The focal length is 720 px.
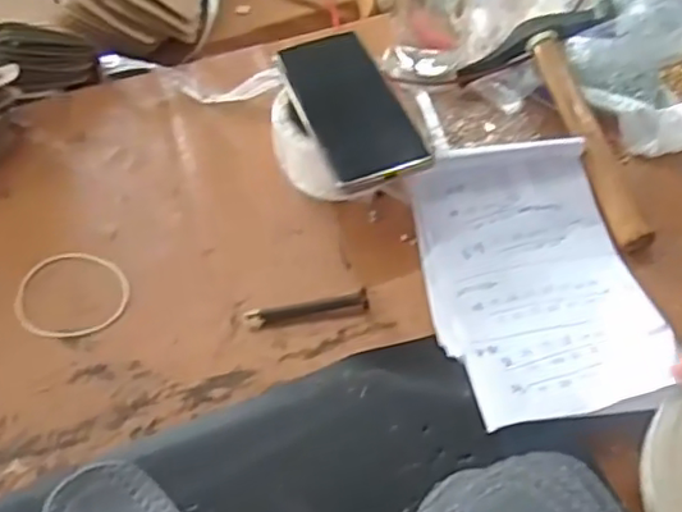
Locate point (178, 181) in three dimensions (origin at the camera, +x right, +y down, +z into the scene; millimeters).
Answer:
(-133, -62, 604)

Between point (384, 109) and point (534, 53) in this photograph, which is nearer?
point (384, 109)

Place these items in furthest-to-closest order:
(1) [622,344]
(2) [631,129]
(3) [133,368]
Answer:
1. (2) [631,129]
2. (3) [133,368]
3. (1) [622,344]

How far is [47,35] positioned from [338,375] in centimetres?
44.0

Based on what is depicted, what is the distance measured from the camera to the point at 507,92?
2.031ft

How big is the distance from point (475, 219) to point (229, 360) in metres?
0.206

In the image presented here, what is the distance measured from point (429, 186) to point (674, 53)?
0.820 feet

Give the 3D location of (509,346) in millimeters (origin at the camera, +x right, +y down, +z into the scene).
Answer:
(110, 59, 467)

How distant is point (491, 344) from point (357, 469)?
0.390ft

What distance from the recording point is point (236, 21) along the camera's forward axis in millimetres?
770

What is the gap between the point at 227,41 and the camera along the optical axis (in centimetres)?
75.6

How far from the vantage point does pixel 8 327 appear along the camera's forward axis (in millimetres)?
523

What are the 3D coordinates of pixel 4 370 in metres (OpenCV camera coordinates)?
(-0.225, 0.076, 0.506)

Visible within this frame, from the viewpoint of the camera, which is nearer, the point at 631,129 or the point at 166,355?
the point at 166,355

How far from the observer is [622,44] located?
588 mm

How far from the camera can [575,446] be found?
41.7cm

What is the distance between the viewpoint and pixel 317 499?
0.415m

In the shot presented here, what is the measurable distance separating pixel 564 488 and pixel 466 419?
0.259 feet

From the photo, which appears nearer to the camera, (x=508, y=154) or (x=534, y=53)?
(x=508, y=154)

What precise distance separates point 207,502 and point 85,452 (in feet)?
0.320

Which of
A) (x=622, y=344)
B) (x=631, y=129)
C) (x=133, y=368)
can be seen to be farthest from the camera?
(x=631, y=129)

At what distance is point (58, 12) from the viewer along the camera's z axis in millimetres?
708

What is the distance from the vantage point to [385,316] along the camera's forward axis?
1.663ft
